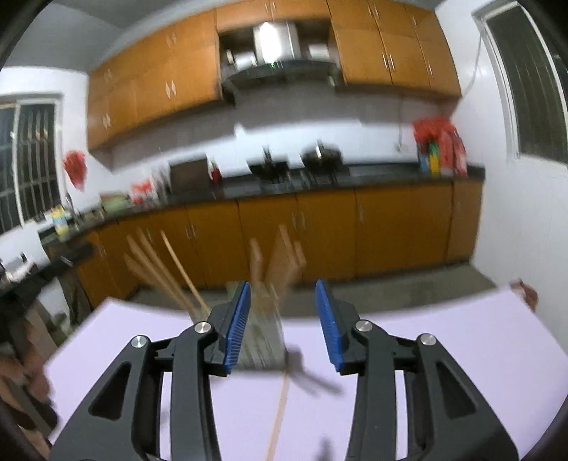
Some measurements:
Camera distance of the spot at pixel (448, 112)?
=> 146 cm
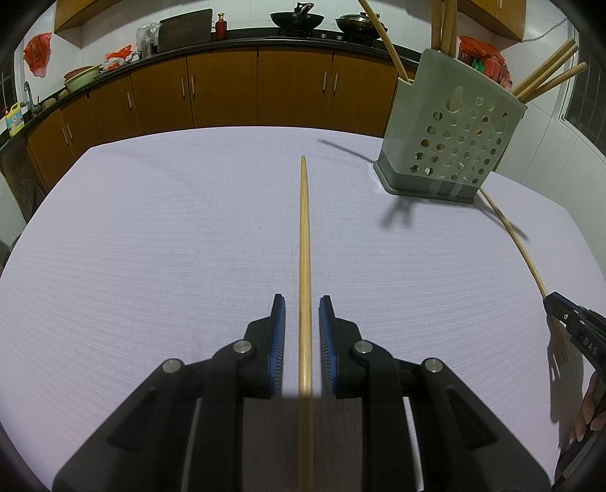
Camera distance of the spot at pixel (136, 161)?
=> 23 cm
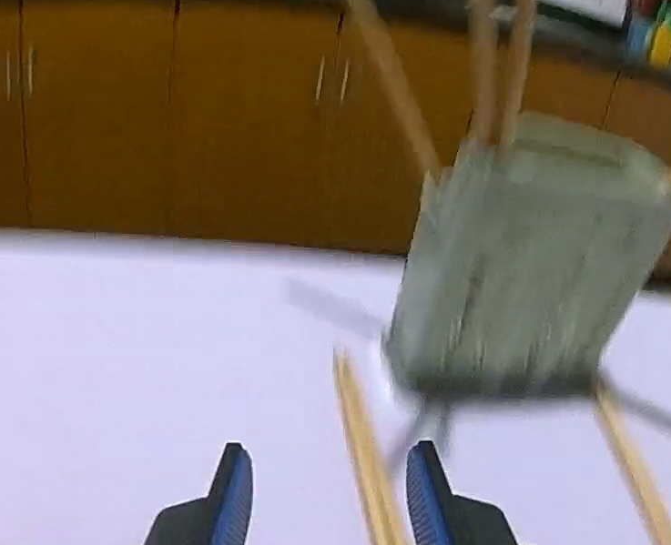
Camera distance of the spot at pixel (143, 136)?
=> 132 cm
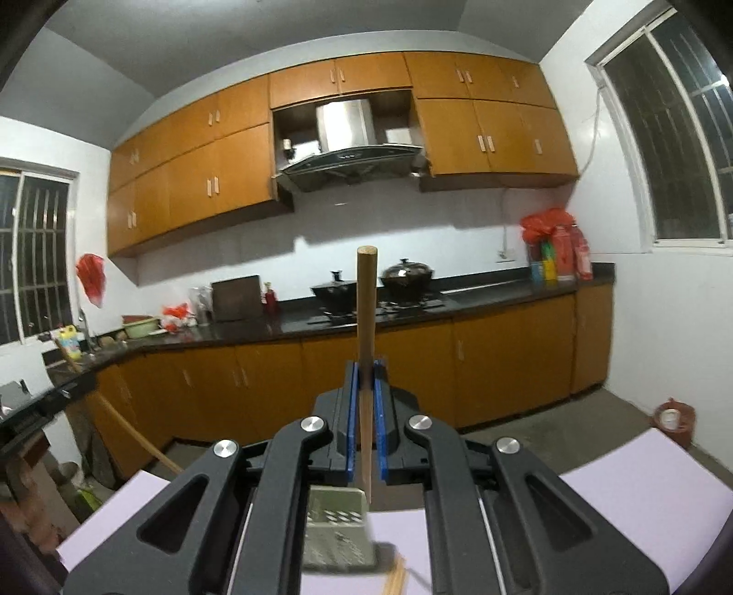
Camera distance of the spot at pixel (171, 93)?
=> 153 cm
